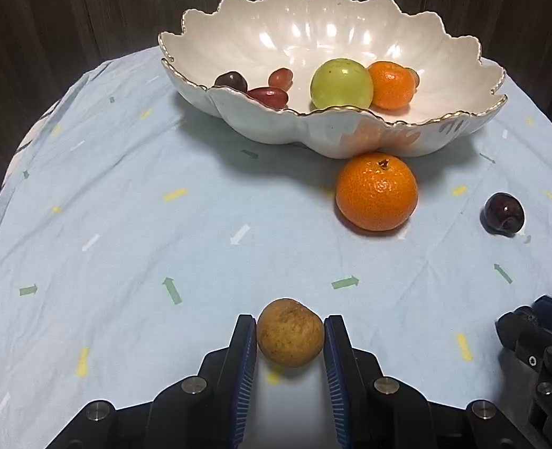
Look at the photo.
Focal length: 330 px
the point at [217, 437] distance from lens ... 60 millimeters
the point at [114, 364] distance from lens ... 136 millimeters
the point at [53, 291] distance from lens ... 159 millimeters
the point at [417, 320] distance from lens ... 150 millimeters
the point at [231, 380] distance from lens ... 78 millimeters
